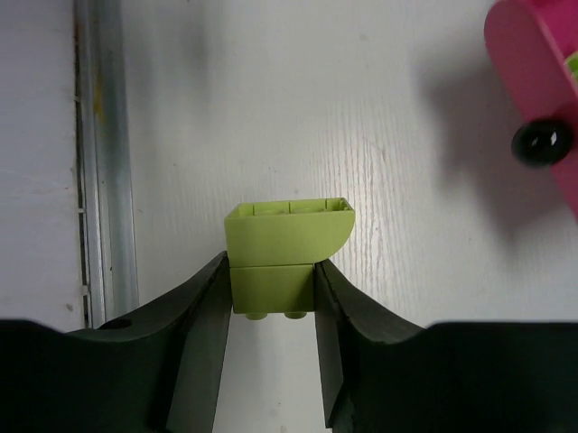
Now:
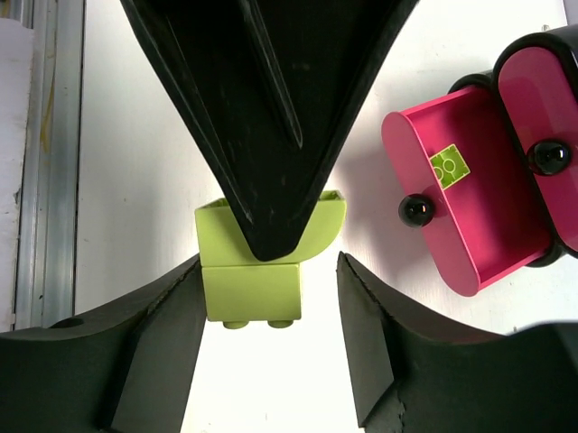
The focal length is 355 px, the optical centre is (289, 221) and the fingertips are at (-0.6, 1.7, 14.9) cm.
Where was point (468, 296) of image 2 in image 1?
out of view
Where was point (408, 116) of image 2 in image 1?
[531, 2]
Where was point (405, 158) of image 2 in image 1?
[523, 68]
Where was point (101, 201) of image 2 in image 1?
[153, 169]
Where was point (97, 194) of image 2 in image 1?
[148, 161]
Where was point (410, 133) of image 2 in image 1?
[531, 29]
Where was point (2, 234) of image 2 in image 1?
[64, 210]
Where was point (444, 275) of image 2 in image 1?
out of view
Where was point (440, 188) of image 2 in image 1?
out of view
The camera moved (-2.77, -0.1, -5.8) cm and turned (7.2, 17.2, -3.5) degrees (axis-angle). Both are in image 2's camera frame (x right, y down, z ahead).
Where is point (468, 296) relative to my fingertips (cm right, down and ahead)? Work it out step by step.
In image 1: out of view, so can't triangulate
Estimated depth: about 31.1 cm
Right of the camera: about 15.9 cm
Down from the camera: about 6.6 cm
From the fingertips = (right, down, depth) - fingertips = (15.9, 6.6, 31.1) - (-0.6, 1.7, 14.9) = (16.5, 4.9, 16.2) cm
Between the fingers? no
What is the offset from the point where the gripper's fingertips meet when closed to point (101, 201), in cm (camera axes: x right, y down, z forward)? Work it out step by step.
In image 1: (153, 169)
Lens distortion: small
Without the rotation = (153, 169) rotated by (-7.2, -17.2, 3.5) degrees = (16, 196)
Disparity in x = 16 - 101 = -85 px
Pixels from centre = 16 - 289 = -273 px
Depth = (focal length * move right - pixels from centre * move ahead) / disparity = (355 * (-2.77) - (-273) * (-5.8)) / (-85) = (-983.35 - 1583.4) / (-85) = -2566.75 / (-85) = 30.2 cm
Right of the camera: about -16.2 cm
Down from the camera: about -1.7 cm
From the fingertips = (right, down, depth) - fingertips = (-16.2, -1.7, 30.2) - (-0.6, 1.7, 14.9) = (-15.6, -3.4, 15.3) cm
Between the fingers? no
